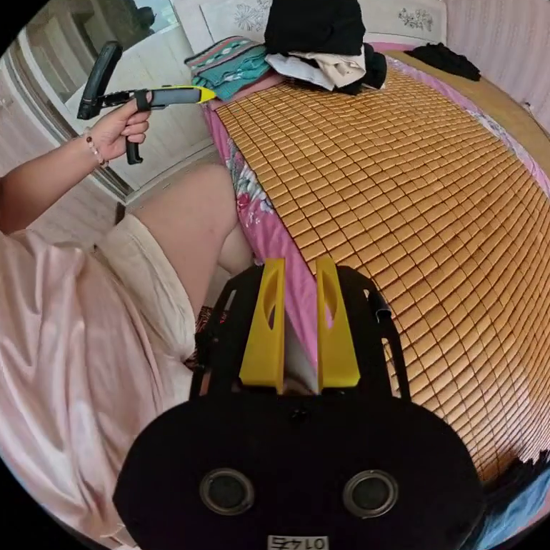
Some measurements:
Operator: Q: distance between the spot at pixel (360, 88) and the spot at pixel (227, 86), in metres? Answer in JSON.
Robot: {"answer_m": 0.417}
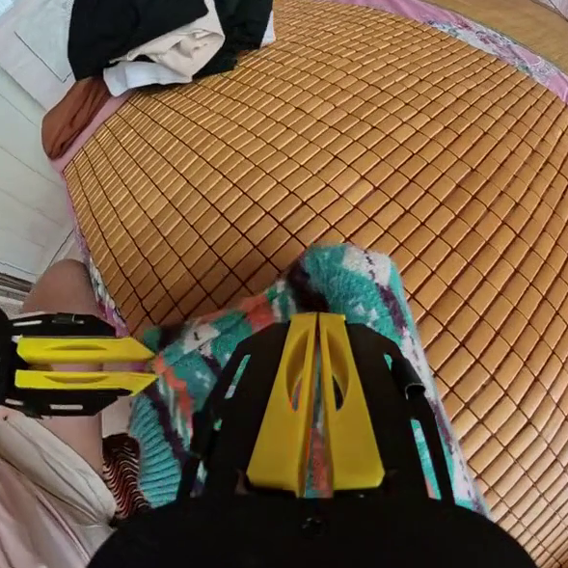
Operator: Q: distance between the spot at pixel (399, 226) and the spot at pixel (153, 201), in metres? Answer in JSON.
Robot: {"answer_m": 0.335}
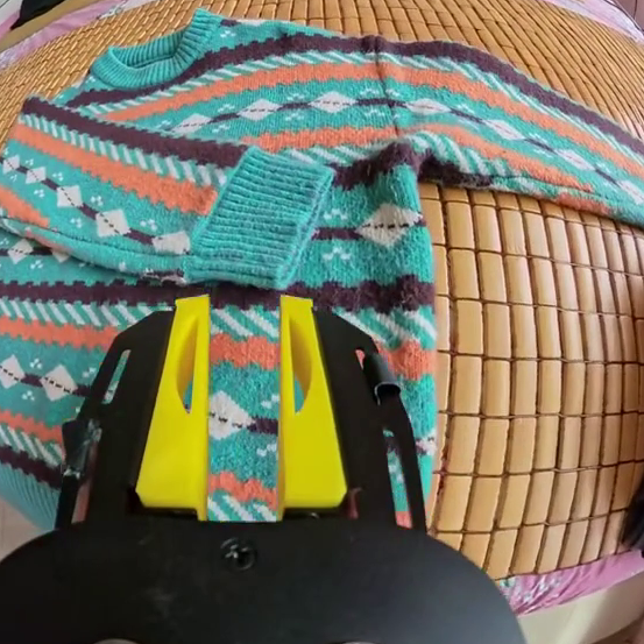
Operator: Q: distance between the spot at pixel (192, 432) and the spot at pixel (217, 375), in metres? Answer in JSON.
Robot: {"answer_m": 0.128}
